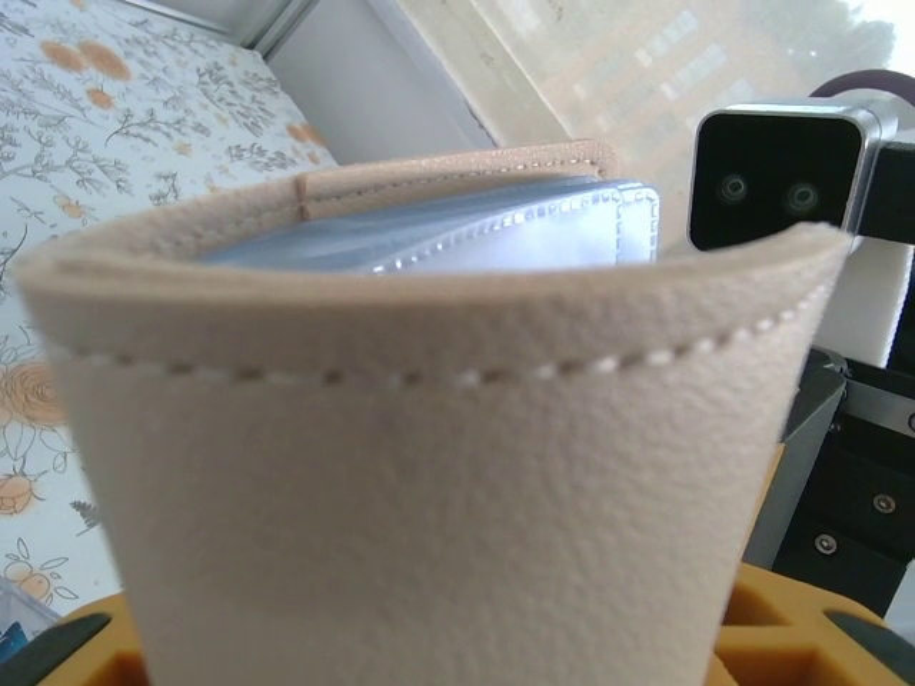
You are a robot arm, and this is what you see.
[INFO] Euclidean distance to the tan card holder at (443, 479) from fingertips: 5.7 centimeters.
